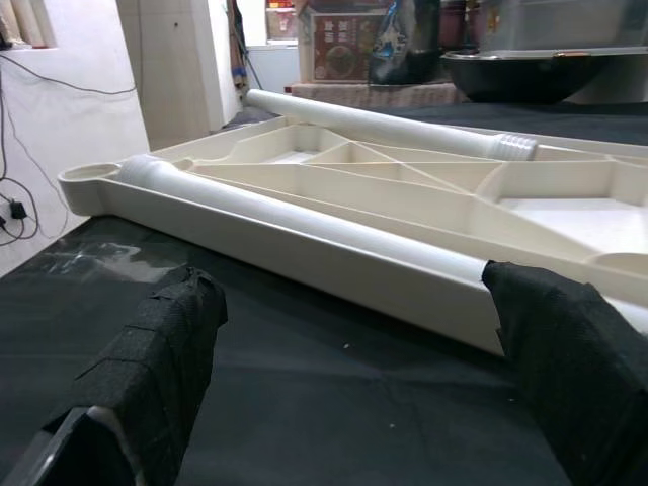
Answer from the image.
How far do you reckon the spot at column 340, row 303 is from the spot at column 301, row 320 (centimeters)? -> 2.4 centimeters.
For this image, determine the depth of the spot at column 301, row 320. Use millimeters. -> 218 millimeters.
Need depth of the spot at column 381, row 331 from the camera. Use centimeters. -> 20.8 centimeters.
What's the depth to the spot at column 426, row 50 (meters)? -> 1.059 meters.
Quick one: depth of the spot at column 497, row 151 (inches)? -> 14.1 inches.
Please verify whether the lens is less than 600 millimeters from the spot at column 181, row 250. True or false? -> True.
